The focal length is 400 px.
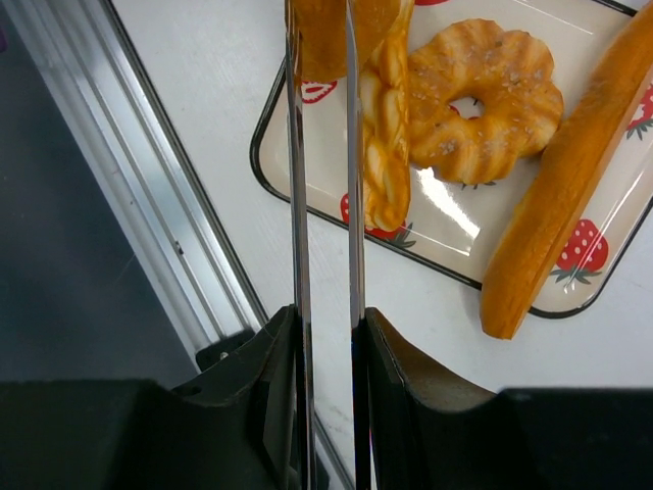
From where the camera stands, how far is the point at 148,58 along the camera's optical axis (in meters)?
0.387

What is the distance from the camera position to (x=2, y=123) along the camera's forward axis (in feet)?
1.331

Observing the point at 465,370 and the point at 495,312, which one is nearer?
the point at 495,312

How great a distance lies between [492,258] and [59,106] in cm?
44.5

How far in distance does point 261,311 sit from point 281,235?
0.278 ft

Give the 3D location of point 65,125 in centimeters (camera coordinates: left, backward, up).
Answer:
(27.2, -40.1, 12.8)

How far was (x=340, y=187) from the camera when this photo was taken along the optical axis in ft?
1.268

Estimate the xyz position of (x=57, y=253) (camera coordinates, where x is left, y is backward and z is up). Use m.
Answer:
(0.296, -0.423, -0.002)

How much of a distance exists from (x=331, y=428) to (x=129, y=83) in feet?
1.352

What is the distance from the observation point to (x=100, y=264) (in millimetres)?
422

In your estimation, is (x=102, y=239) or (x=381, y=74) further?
(x=102, y=239)

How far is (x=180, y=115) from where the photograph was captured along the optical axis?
393 millimetres

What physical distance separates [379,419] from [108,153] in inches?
16.27

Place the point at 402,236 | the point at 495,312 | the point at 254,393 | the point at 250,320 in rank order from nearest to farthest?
the point at 254,393
the point at 495,312
the point at 402,236
the point at 250,320

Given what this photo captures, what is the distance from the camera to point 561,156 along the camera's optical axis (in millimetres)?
319

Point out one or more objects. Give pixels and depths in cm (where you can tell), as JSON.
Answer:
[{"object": "tray", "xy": [459, 245], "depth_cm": 38.7}, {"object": "ring doughnut", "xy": [480, 102]}, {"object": "braided loaf", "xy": [386, 143], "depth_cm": 32.3}, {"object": "baguette", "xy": [561, 204], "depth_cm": 31.3}]

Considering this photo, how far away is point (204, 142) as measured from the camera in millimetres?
395

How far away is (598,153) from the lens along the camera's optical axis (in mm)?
305
